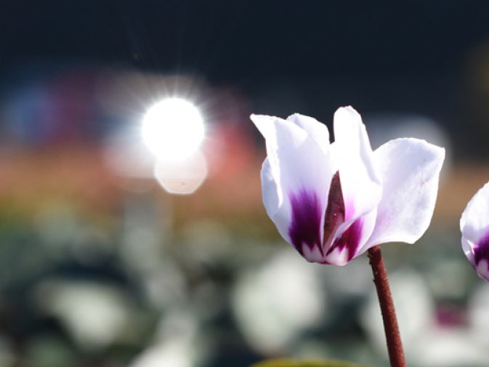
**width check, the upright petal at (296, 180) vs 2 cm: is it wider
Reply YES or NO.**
NO

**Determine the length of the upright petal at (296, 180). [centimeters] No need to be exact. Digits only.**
2

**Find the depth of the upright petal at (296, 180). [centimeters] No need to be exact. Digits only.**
21

